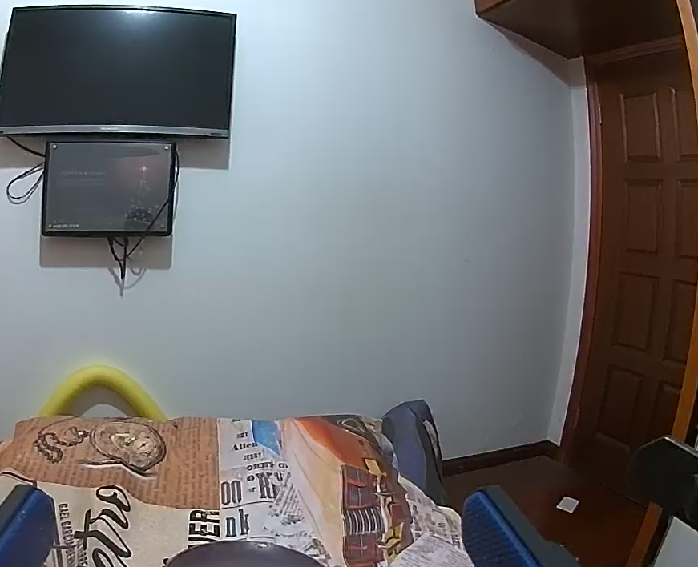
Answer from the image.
Along the camera's viewing axis, the point at (371,48) is 1.72 meters out.
From where the picture was taken, the point at (543,38) is about 2.05 meters away.
From where the picture was taken, the point at (143,454) is about 0.70 meters away.
In this image, the depth of the point at (542,147) is roughly 2.15 meters.
The camera sees the point at (483,160) at a depth of 1.99 meters.
The photo places the point at (233,34) at a depth of 1.42 meters.
The 3D distance between the point at (543,38) and the point at (483,160) comes to 0.79 meters.
